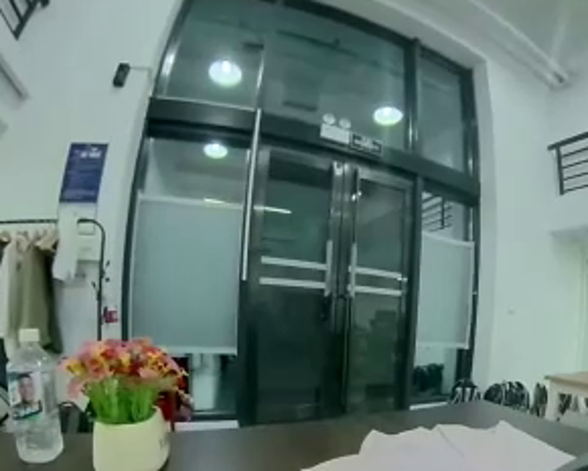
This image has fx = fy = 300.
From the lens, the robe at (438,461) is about 34.0 cm away.
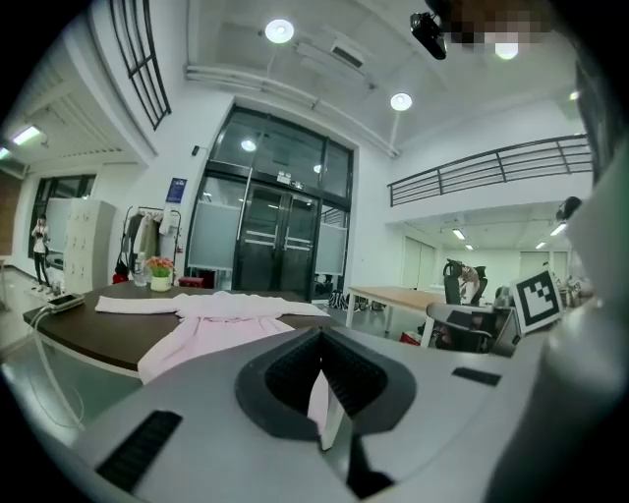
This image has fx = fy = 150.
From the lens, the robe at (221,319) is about 44.6 cm away.
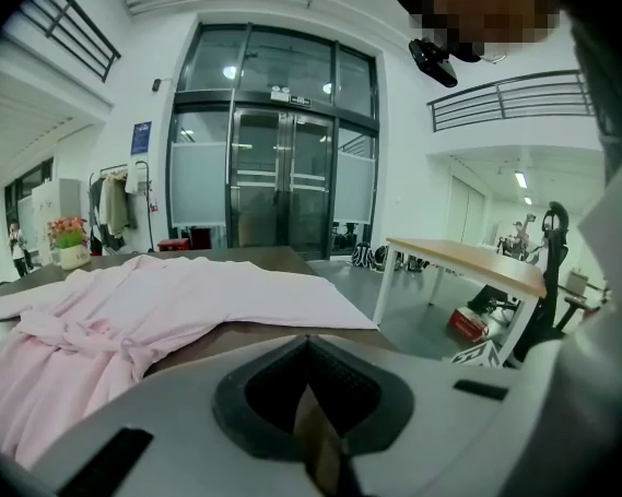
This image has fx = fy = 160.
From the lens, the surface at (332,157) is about 255.1 cm away.
